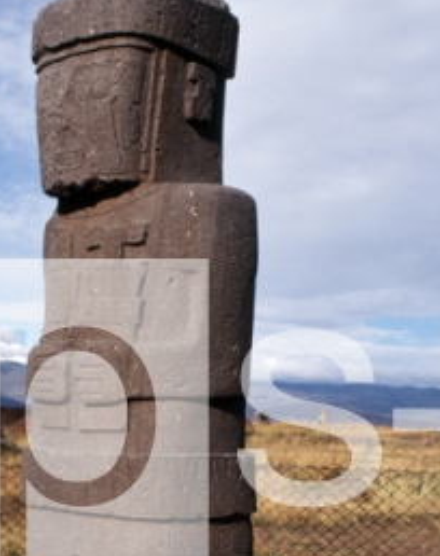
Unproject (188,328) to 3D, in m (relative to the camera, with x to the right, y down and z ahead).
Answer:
(-0.12, 0.19, 4.13)

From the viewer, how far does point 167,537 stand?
4.03m

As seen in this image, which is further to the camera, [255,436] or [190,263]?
[255,436]

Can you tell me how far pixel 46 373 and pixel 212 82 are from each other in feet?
4.25

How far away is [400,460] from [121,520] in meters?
21.0

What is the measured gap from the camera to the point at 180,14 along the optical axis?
14.1 feet

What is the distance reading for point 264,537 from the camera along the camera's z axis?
44.9ft

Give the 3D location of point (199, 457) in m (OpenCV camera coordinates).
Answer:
(-0.07, 0.67, 4.11)

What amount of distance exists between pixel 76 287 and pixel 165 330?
43 cm

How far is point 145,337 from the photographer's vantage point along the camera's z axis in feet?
13.6

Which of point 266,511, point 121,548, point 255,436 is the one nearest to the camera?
point 121,548

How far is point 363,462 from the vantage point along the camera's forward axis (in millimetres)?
10559

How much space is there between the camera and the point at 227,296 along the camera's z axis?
4196 mm

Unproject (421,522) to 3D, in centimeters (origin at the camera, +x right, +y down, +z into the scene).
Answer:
(279, 338, 1541)

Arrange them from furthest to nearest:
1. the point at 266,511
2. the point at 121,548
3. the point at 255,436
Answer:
the point at 255,436 > the point at 266,511 > the point at 121,548

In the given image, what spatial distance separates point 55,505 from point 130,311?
835 millimetres

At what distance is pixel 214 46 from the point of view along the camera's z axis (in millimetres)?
4457

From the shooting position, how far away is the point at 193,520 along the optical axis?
4080 mm

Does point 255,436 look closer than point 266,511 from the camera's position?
No

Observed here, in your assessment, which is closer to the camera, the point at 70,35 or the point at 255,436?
the point at 70,35

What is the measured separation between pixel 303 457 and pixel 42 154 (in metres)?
17.3

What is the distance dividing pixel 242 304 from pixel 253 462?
662 mm

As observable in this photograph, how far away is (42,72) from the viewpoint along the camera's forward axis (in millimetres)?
4462
